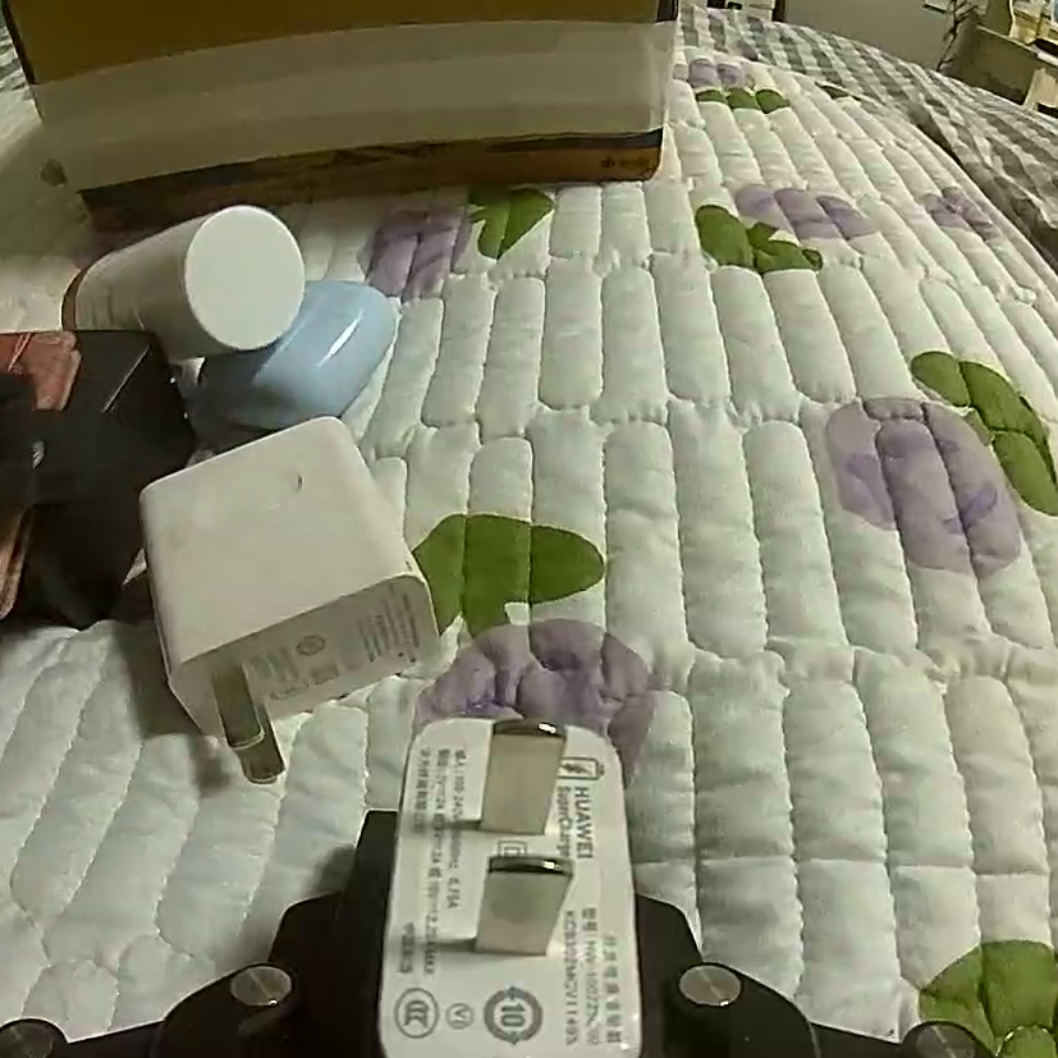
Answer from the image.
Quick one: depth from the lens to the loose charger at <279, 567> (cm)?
13.6 centimetres
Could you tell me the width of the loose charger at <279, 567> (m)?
0.046 metres
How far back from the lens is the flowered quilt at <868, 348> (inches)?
6.6 inches
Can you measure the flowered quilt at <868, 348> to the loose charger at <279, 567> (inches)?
5.7 inches
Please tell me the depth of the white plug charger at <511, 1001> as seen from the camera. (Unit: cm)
6.6 centimetres
